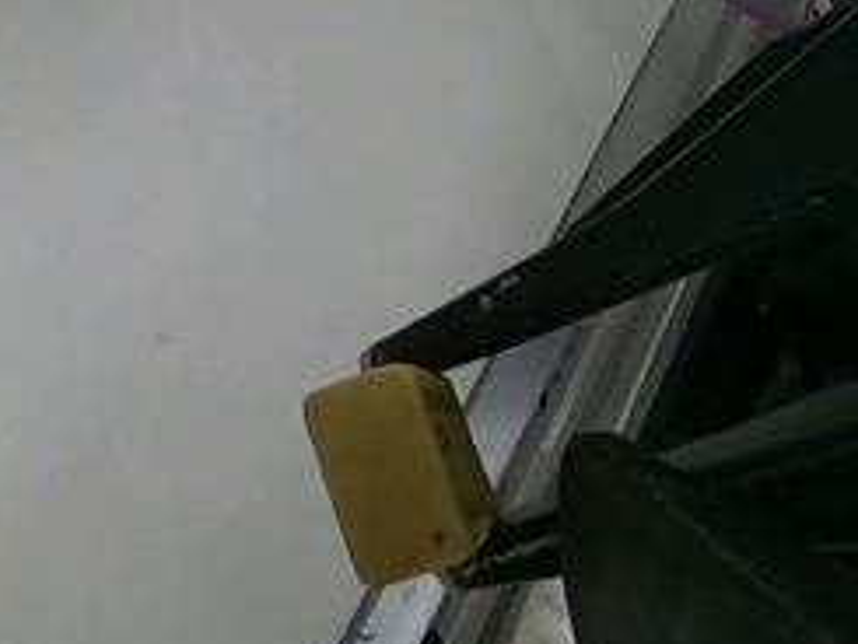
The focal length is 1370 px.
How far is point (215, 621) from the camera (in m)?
0.37
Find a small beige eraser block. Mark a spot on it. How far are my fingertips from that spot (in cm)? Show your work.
Where the fingertips would meet: pixel (181, 454), depth: about 14.9 cm
Small beige eraser block: pixel (404, 477), depth: about 14.1 cm
Ahead = object depth - fingertip depth = 14.1 - 14.9 = -0.8 cm
Right of the fingertips: about 2.3 cm
Down from the fingertips: about 0.2 cm
Total distance = sqrt(ahead^2 + right^2 + down^2) = sqrt((-0.8)^2 + 2.3^2 + 0.2^2) = 2.4 cm
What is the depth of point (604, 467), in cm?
13.3
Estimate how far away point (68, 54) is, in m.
0.39
